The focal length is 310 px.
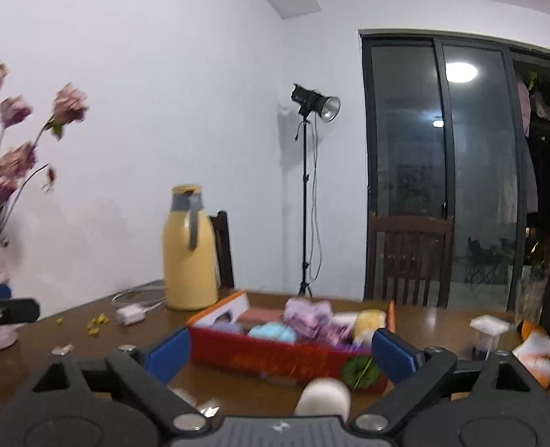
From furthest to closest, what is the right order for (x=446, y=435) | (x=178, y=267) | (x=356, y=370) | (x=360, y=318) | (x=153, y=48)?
(x=153, y=48) → (x=178, y=267) → (x=360, y=318) → (x=356, y=370) → (x=446, y=435)

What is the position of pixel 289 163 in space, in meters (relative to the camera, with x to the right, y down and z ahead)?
(0.104, -0.426, 2.183)

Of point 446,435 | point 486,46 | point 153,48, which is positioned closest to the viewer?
point 446,435

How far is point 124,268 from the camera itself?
3.020 ft

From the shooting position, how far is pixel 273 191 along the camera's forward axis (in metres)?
2.090

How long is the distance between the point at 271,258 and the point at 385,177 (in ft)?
3.256

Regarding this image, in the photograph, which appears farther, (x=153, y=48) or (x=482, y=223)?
(x=482, y=223)

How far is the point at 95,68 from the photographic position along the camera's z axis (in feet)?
2.462

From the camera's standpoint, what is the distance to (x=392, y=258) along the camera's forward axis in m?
1.492

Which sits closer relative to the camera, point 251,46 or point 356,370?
point 356,370

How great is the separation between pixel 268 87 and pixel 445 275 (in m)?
1.587

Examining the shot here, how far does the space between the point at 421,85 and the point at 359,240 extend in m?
1.262

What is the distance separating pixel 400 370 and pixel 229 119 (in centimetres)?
157.7

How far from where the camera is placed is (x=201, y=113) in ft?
4.288

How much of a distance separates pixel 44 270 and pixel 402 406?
86.5 cm

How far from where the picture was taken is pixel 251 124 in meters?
1.753

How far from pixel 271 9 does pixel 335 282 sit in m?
2.112

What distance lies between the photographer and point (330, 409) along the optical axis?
0.286m

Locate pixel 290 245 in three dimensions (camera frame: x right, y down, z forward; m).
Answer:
(0.112, 0.155, 2.220)

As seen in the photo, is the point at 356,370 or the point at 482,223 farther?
the point at 482,223

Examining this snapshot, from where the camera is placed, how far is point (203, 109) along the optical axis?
130.7 cm

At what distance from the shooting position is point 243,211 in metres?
1.694

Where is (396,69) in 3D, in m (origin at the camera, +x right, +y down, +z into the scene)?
(0.895, -1.185, 1.994)
